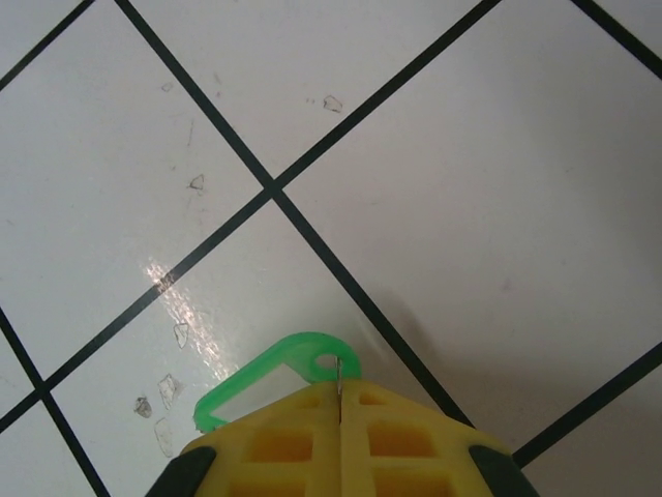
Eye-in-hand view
Of pixel (x=111, y=20) and the green tag at (x=271, y=385), the more remote from the camera is pixel (x=111, y=20).
The depth of pixel (x=490, y=58) is 0.116 m.
The range from the camera to pixel (x=197, y=226) is 0.128 m.
Comparing pixel (x=302, y=430) with pixel (x=608, y=141), the object at greater depth is pixel (x=608, y=141).
Relative to the camera, pixel (x=567, y=187) sits at a depth of 0.109 m.
As the crow flies, pixel (x=111, y=20) to the green tag at (x=271, y=385) is 0.136 m.
Looking through the camera, pixel (x=452, y=127) is about 0.116 m away.
